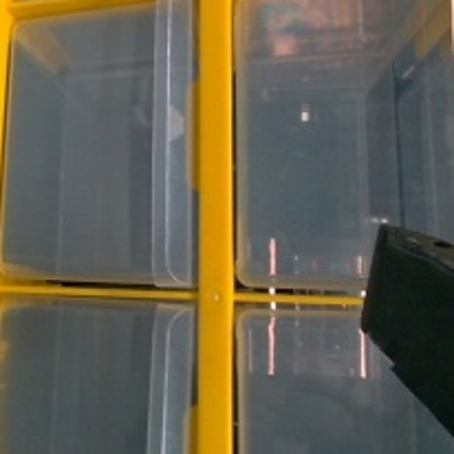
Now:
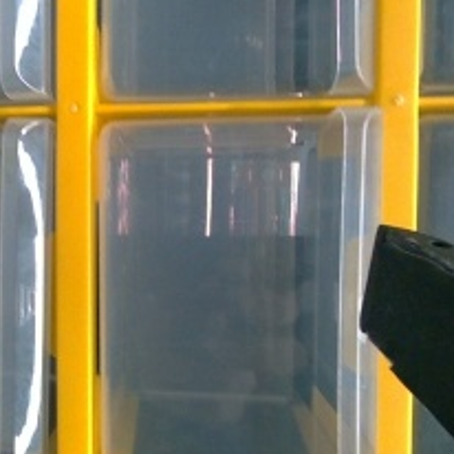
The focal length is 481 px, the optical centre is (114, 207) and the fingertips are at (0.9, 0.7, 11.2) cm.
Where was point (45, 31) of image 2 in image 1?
[190, 232]
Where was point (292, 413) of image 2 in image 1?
out of view
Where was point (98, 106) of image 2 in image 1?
[235, 295]
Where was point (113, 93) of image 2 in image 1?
[248, 279]
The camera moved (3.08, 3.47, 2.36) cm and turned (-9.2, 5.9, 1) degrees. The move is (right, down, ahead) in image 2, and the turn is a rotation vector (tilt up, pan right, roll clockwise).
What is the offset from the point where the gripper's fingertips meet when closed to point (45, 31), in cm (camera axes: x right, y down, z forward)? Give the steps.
In image 1: (190, 232)
Lens distortion: small
Without the rotation = (190, 232) rotated by (9.2, -5.9, -1) degrees = (140, 154)
Parallax in y = 154 - 31 = 123 px
Pixels from centre = 154 - 207 = -53 px
Depth = (focal length * move down - pixels from centre * move ahead) / parallax = (481 * 3.47 - (-53) * 2.36) / 123 = (1669.07 - (-125.08)) / 123 = 1794.15 / 123 = 14.6 cm
Right of the camera = (x - centre x) * depth / focal length = (45 - 114) * 14.6 / 481 = -2.1 cm
Down from the camera = (y - centre y) * depth / focal length = (31 - 207) * 14.6 / 481 = -5.3 cm
Offset = (right, down, depth) - fingertips = (-2.1, -5.3, 14.6) - (0.9, 0.7, 11.2) = (-3.0, -6.0, 3.4) cm
Between the fingers? no
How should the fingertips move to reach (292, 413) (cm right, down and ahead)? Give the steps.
In image 1: out of view, so can't triangulate
Estimated depth: about 15.1 cm
Right of the camera = (x - centre x) * depth / focal length = (292 - 114) * 15.1 / 481 = 5.6 cm
Down from the camera = (y - centre y) * depth / focal length = (413 - 207) * 15.1 / 481 = 6.5 cm
Offset = (right, down, depth) - fingertips = (5.6, 6.5, 15.1) - (0.9, 0.7, 11.2) = (4.7, 5.8, 3.9) cm
Between the fingers? no
